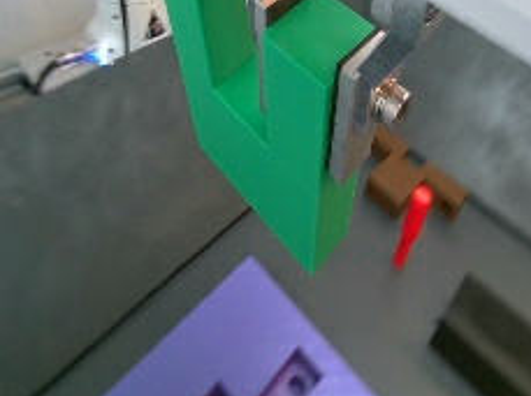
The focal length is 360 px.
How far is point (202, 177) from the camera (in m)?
0.489
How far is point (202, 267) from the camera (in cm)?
47.8
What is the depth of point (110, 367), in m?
0.395
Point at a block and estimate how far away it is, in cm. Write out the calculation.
Pixel: (504, 343)
Endpoints: (471, 384), (530, 322)
Size in pixels = √((530 - 471)² + (384 - 322)²) = 86 px
Actual size ≈ 9.5 cm
Depth = focal length · actual size / size in pixels = 360 · 9.5 / 86 = 39.8 cm
